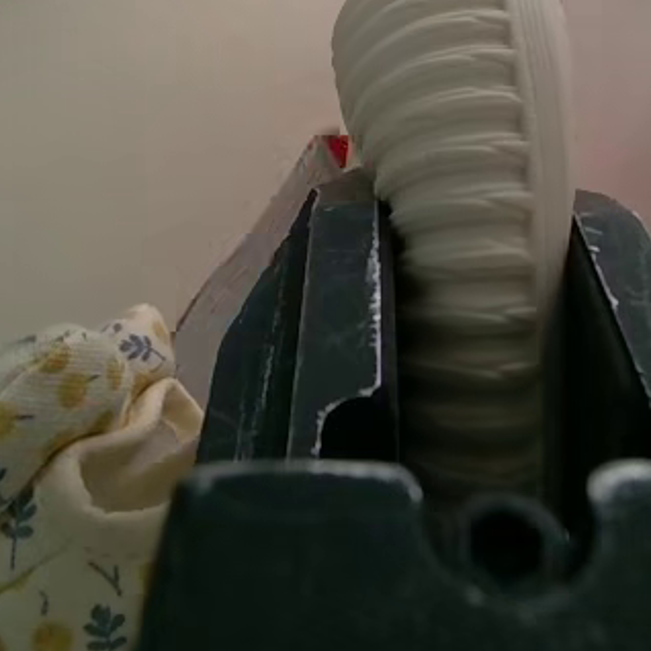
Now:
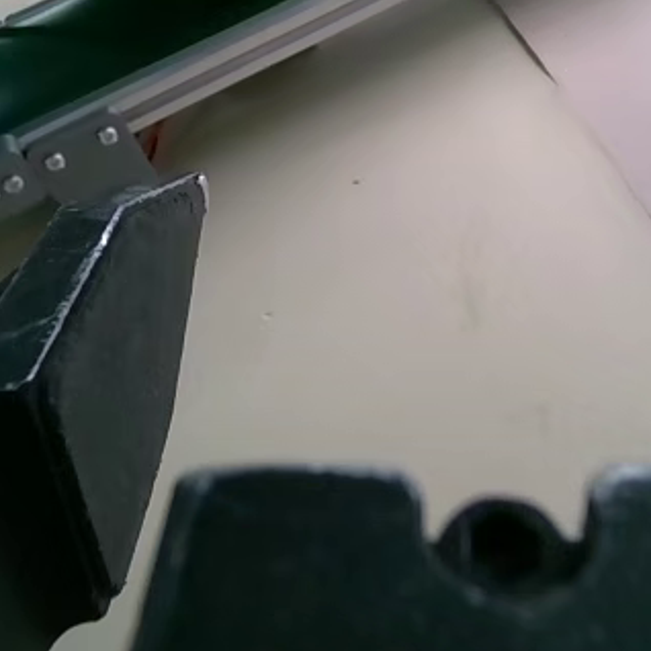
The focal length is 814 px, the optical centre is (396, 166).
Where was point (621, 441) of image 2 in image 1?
[286, 57]
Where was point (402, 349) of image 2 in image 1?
[110, 14]
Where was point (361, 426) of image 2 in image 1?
[77, 78]
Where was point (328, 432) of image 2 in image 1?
[50, 87]
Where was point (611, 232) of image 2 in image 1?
out of view
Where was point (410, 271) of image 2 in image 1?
out of view
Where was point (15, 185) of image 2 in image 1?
out of view
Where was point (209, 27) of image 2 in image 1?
out of view
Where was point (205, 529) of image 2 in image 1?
on the gripper
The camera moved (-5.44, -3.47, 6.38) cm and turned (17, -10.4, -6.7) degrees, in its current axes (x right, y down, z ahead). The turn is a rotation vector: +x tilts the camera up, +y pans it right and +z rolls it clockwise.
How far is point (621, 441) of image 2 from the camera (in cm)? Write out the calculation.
Match in image 1: (286, 57)
Lens distortion: small
Corrected for the turn = (286, 57) rotated by (-17, 10.4, 6.7) degrees = (434, 297)
Parallax in x = 434 − 621 = -187 px
Pixels from centre = 434 − 396 = 38 px
Depth = (focal length × move right − pixels from centre × move ahead) / parallax = (814 × (-5.44) − 38 × 6.38) / (-187) = (-4428.16 − 242.44) / (-187) = -4670.6 / (-187) = 25.0 cm
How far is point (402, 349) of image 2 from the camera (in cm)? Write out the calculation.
Match in image 1: (110, 14)
Lens distortion: small
Corrected for the turn = (110, 14) rotated by (-17, 10.4, 6.7) degrees = (276, 237)
Parallax in x = 276 − 402 = -126 px
Pixels from centre = 276 − 396 = -120 px
Depth = (focal length × move right − pixels from centre × move ahead) / parallax = (814 × (-5.44) − (-120) × 6.38) / (-126) = (-4428.16 − (-765.6)) / (-126) = -3662.56 / (-126) = 29.1 cm
